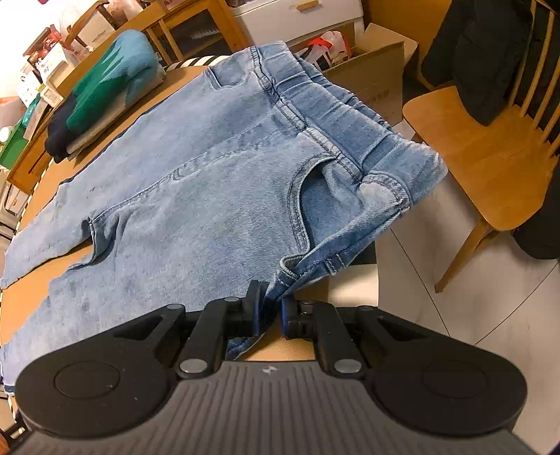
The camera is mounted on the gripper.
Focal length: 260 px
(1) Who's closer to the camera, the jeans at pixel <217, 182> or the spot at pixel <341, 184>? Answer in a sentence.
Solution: In this photo, of the jeans at pixel <217, 182> and the spot at pixel <341, 184>, the one closer to the camera is the spot at pixel <341, 184>.
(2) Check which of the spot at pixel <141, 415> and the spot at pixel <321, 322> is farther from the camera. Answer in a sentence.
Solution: Of the pair the spot at pixel <141, 415> and the spot at pixel <321, 322>, the one farther out is the spot at pixel <321, 322>.
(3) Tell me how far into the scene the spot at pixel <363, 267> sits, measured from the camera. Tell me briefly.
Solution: The spot at pixel <363, 267> sits 0.144 metres from the camera.
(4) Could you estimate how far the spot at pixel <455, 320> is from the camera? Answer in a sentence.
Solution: From where the picture was taken, the spot at pixel <455, 320> is about 0.644 metres away.
